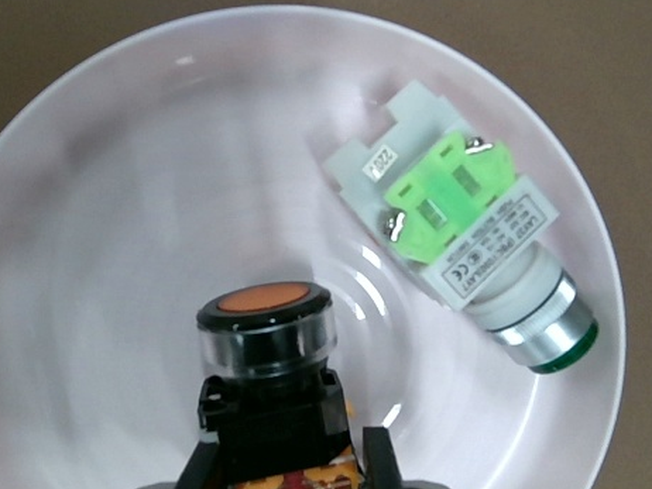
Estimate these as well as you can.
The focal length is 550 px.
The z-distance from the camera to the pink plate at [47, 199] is 5.5in.
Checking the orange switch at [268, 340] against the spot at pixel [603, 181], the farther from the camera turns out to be the spot at pixel [603, 181].
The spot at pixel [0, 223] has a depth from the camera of 5.4in.
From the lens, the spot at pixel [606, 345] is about 6.0in away.
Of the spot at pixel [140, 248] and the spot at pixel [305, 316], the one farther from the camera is the spot at pixel [140, 248].
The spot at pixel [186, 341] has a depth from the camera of 6.0in.
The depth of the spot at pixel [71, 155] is 5.5in.
